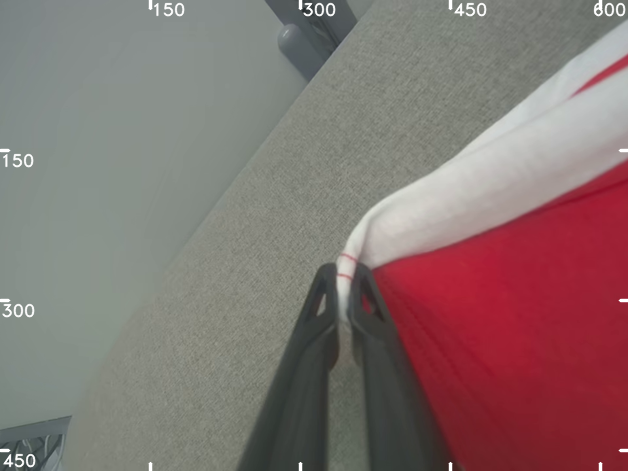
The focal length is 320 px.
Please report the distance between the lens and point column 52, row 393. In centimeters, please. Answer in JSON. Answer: {"result_cm": 64.7}
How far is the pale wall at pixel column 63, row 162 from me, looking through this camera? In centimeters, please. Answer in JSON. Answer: {"result_cm": 40.5}
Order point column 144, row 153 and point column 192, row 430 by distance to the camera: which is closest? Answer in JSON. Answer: {"result": "point column 192, row 430"}
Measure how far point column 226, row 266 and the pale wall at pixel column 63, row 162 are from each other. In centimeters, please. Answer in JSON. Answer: {"result_cm": 31.4}
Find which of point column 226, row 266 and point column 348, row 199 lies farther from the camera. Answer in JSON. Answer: {"result": "point column 226, row 266"}
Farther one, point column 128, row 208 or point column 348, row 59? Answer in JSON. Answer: {"result": "point column 128, row 208"}
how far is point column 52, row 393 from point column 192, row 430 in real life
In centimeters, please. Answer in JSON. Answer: {"result_cm": 64.8}
